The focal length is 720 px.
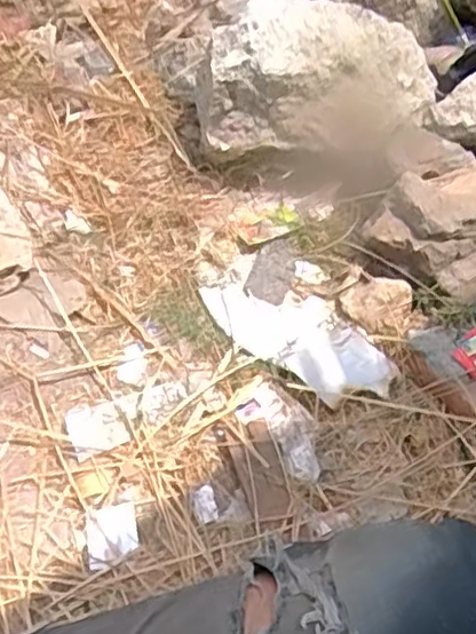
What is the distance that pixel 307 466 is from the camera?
85.7 centimetres

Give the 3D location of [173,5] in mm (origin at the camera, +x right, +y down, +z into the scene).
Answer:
(-113, -560, 1324)

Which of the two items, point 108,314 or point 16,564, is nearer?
point 16,564

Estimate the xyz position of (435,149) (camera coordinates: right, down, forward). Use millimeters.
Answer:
(276, -232, 991)

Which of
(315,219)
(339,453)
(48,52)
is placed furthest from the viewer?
(48,52)

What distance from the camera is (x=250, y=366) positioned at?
3.001 feet

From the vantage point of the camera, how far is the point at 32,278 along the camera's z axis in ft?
3.275

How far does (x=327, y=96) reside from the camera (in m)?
1.022

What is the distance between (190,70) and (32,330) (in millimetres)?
495

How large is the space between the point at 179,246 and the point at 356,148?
0.300m

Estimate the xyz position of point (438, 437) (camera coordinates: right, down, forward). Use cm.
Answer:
(25.4, 15.3, 88.3)

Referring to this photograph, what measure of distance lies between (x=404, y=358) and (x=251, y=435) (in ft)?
0.751

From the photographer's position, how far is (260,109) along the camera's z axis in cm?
101.7

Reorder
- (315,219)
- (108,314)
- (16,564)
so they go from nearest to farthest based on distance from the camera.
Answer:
(16,564)
(108,314)
(315,219)

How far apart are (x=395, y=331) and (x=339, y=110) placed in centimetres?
33.1

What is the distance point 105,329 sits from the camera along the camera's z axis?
97.8 cm

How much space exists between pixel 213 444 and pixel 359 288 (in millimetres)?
297

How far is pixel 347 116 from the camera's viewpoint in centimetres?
104.0

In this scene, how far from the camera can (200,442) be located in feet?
2.899

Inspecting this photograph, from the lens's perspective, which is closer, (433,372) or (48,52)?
(433,372)

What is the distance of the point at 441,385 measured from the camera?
2.927 feet

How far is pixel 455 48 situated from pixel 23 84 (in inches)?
27.88

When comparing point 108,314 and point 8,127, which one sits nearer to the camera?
point 108,314
